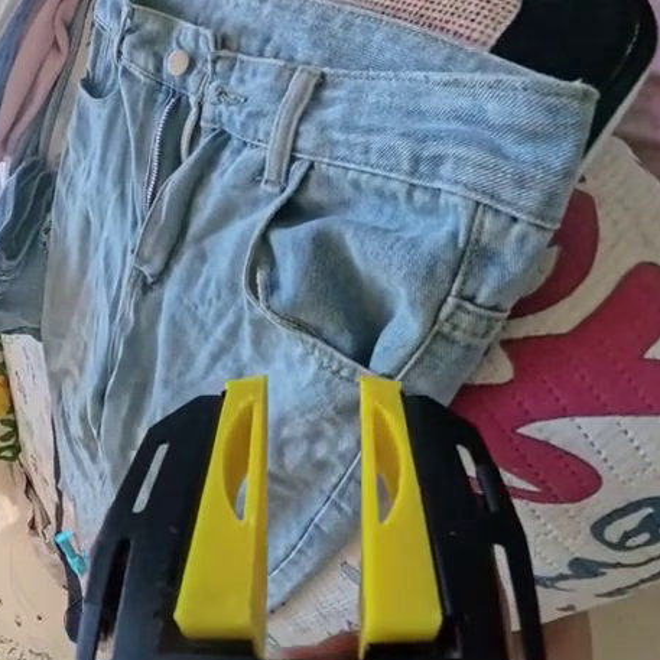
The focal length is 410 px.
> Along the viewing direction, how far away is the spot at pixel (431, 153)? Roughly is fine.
13 centimetres
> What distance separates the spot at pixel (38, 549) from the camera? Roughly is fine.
127 centimetres
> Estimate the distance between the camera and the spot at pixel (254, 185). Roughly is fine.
20 centimetres
